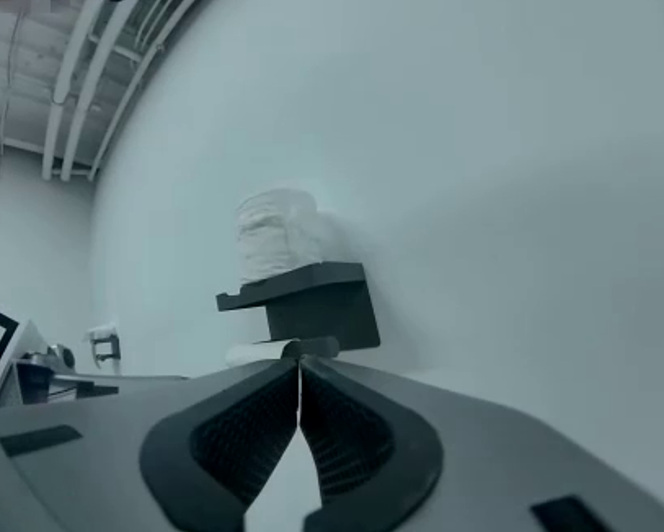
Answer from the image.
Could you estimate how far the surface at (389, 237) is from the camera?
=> 28.1 cm
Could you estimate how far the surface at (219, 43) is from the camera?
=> 53.0 cm
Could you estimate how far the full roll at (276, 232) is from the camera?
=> 24.9 cm
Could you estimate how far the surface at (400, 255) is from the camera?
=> 27.4 cm
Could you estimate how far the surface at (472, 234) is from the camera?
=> 23.6 cm
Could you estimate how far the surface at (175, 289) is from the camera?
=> 54.0 cm
